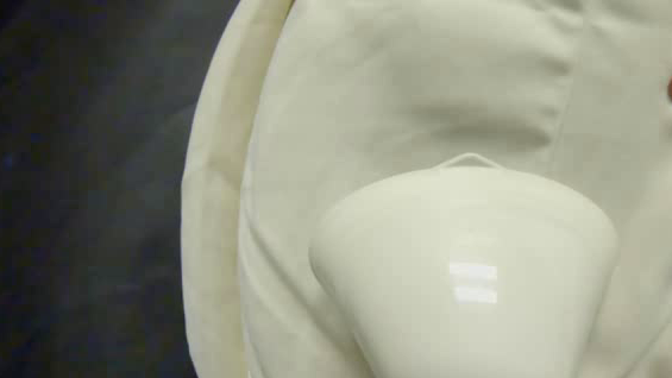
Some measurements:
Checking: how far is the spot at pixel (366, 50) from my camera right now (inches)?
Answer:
approx. 5.6 inches
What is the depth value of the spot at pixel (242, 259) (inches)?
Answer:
approx. 6.5 inches
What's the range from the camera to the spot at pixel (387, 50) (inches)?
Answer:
approx. 5.4 inches
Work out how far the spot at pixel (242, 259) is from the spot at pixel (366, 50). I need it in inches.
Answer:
approx. 4.3 inches
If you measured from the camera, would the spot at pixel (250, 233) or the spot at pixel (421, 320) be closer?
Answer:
the spot at pixel (421, 320)
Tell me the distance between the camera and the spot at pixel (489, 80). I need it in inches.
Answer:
approx. 4.8 inches
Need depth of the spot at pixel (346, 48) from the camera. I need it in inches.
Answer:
approx. 5.7 inches
